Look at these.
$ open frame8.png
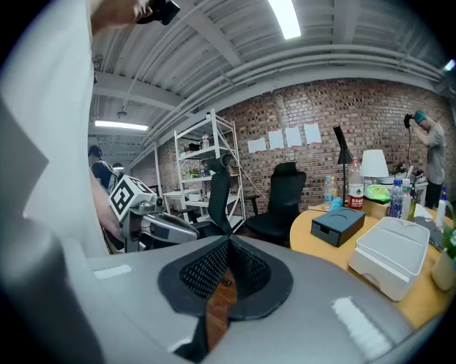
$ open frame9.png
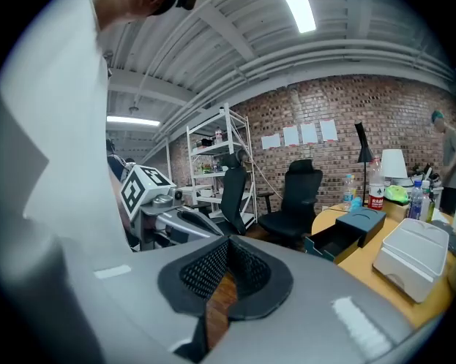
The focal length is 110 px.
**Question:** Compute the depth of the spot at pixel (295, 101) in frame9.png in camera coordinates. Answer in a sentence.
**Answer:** The distance between the lens and the spot at pixel (295, 101) in frame9.png is 1.25 m.

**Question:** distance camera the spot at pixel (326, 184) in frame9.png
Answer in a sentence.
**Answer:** The spot at pixel (326, 184) in frame9.png lies at roughly 1.22 m from the camera.

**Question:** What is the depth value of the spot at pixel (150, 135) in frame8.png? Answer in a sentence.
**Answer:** From the lens, the spot at pixel (150, 135) in frame8.png is about 2.81 m away.

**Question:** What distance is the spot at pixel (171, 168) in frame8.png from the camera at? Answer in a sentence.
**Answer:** The spot at pixel (171, 168) in frame8.png sits 2.97 m from the camera.

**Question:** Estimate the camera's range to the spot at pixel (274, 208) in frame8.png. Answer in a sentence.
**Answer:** From where the picture was taken, the spot at pixel (274, 208) in frame8.png is about 1.34 m away.

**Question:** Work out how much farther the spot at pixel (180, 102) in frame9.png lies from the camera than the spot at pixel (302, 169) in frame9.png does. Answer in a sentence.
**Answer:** Relative to the spot at pixel (302, 169) in frame9.png, the spot at pixel (180, 102) in frame9.png is further back by 0.67 m.

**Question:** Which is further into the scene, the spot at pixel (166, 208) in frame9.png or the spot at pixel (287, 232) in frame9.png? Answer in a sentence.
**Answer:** Between the spot at pixel (166, 208) in frame9.png and the spot at pixel (287, 232) in frame9.png, the more distant from the lens is the spot at pixel (287, 232) in frame9.png.

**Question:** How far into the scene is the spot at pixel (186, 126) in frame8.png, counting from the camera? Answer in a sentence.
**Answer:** The image puts the spot at pixel (186, 126) in frame8.png at a depth of 2.47 m.

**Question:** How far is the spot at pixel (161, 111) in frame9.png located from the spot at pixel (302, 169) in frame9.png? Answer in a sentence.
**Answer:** A string stretched from the spot at pixel (161, 111) in frame9.png to the spot at pixel (302, 169) in frame9.png would measure 3.29 m.

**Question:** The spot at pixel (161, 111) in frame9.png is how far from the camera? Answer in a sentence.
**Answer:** From the lens, the spot at pixel (161, 111) in frame9.png is about 2.33 m away.

